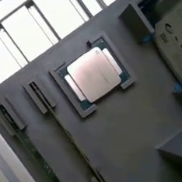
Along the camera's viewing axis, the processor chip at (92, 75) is 298 millimeters out.
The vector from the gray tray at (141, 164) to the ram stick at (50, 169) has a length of 92 millimeters.
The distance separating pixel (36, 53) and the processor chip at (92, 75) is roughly 64 millimeters.
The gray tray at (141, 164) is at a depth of 313 millimeters.
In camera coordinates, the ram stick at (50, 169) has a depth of 294 millimeters.
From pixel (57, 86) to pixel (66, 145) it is 60 millimeters.
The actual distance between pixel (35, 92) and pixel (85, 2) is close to 111 millimeters.
